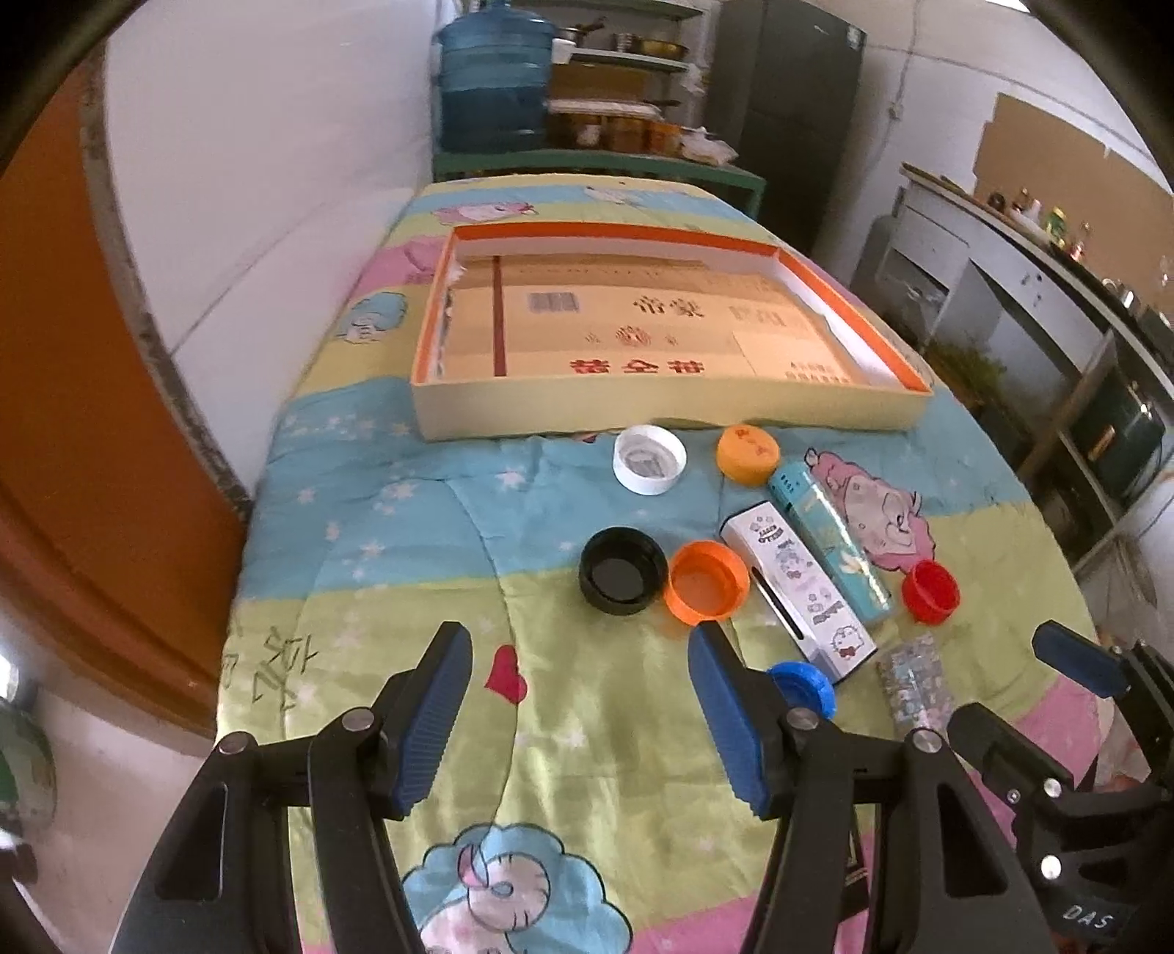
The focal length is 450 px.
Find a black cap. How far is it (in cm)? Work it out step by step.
Position in the image: (621, 564)
Edge pixels: (579, 571), (667, 571)
Span in pixels = 667 - 579 = 88 px
Physical span: about 3.0 cm
Distance = focal length * physical span / span in pixels = 450 * 3.0 / 88 = 15.3 cm
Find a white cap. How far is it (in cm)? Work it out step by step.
Position in the image: (650, 455)
Edge pixels: (613, 454), (684, 466)
Span in pixels = sqrt((684 - 613)^2 + (466 - 454)^2) = 72 px
Physical span: about 3.0 cm
Distance = focal length * physical span / span in pixels = 450 * 3.0 / 72 = 18.8 cm
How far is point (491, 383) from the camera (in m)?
0.171
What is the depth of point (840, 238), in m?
1.727
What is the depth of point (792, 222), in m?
1.727
